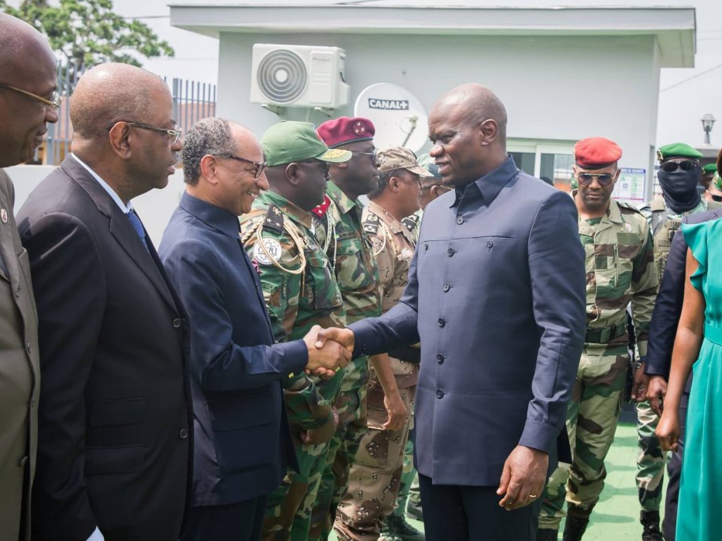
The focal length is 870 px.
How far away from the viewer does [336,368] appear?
3349 millimetres

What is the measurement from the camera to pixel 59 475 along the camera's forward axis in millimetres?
2187

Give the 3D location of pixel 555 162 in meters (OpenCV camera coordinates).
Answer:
(2.60, -1.45, 11.60)

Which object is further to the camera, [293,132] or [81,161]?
[293,132]

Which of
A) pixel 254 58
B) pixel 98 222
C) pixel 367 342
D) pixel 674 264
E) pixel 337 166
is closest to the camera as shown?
pixel 98 222

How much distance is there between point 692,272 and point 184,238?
2310mm

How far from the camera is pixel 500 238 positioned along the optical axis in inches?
120

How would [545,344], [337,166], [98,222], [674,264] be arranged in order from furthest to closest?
[337,166] > [674,264] > [545,344] > [98,222]

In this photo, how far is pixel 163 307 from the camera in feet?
8.06

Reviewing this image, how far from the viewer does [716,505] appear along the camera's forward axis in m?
3.69

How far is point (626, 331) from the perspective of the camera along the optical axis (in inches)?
193

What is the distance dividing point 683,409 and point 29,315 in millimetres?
3041

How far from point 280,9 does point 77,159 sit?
1026cm

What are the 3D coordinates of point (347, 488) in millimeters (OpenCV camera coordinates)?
(-75, 1169, 4676)

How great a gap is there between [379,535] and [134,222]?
292 centimetres

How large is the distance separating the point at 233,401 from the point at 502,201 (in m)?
1.19

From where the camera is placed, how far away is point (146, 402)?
2.38 m

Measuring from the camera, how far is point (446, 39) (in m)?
11.9

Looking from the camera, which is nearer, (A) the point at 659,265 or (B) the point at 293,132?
(B) the point at 293,132

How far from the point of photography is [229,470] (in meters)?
2.90

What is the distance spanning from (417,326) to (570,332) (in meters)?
0.76

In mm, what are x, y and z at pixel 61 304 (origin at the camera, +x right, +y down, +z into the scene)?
(-765, 86, 2231)

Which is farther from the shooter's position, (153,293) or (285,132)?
(285,132)
